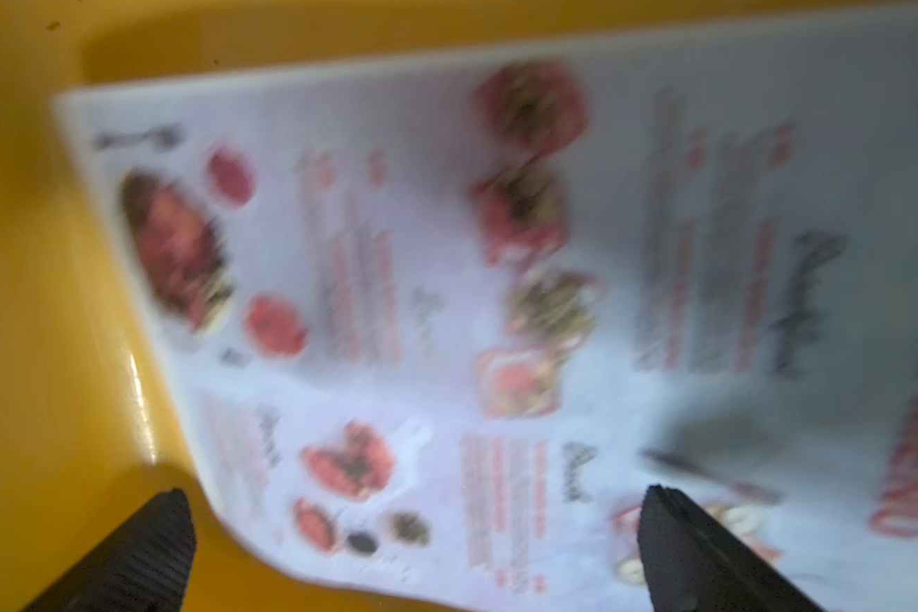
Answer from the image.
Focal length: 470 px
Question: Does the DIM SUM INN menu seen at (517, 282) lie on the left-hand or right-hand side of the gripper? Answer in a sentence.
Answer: The DIM SUM INN menu seen at (517, 282) lies to the gripper's right.

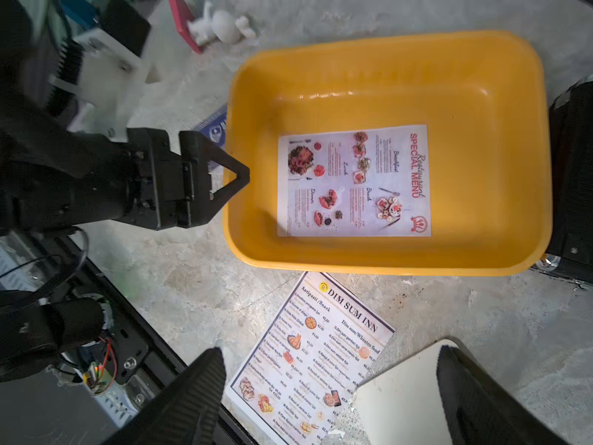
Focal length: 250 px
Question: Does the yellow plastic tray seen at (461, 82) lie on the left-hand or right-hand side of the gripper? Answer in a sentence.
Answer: The yellow plastic tray seen at (461, 82) lies to the gripper's right.

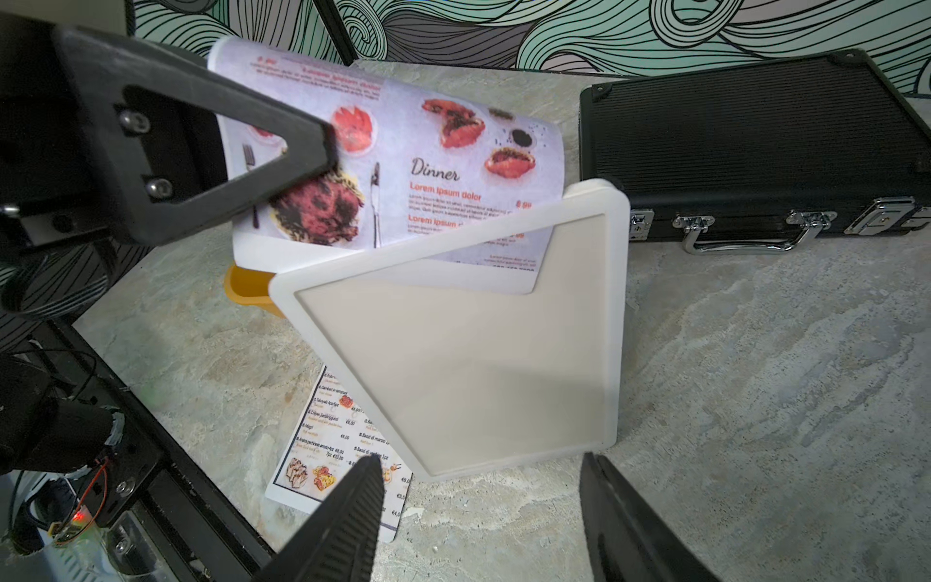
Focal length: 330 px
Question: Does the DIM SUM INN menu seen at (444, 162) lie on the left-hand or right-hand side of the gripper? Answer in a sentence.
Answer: The DIM SUM INN menu seen at (444, 162) lies to the gripper's left.

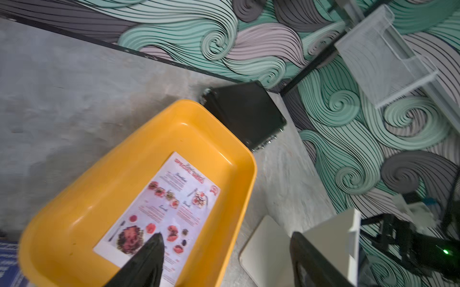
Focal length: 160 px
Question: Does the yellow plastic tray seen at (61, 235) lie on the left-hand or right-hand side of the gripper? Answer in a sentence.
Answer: The yellow plastic tray seen at (61, 235) lies to the gripper's left.

